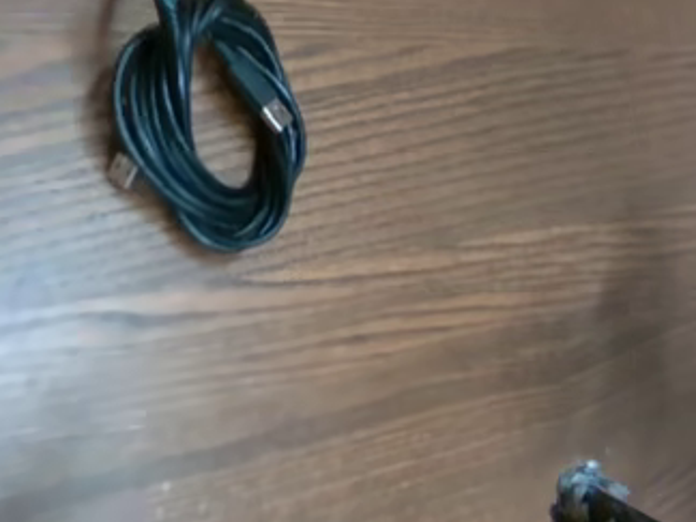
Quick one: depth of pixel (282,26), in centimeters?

Approx. 37.2 centimetres.

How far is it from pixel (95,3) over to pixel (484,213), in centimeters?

Approx. 24.8 centimetres.

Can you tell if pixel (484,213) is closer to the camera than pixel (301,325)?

No.

